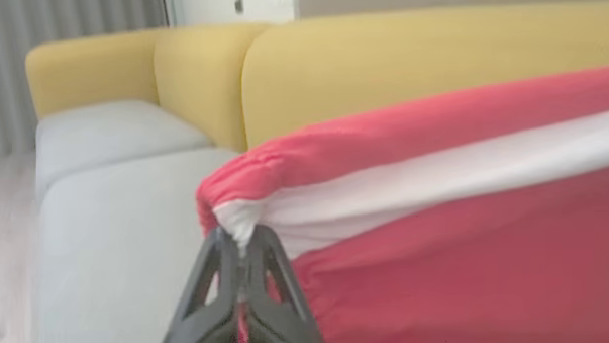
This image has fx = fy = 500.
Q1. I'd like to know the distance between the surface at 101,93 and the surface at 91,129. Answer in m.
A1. 0.75 m

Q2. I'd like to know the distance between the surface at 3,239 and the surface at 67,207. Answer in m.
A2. 0.97 m

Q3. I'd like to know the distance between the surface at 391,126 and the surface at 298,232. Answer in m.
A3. 0.04 m

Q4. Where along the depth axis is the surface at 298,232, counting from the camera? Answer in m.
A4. 0.12 m

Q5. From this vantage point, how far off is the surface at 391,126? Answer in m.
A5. 0.14 m

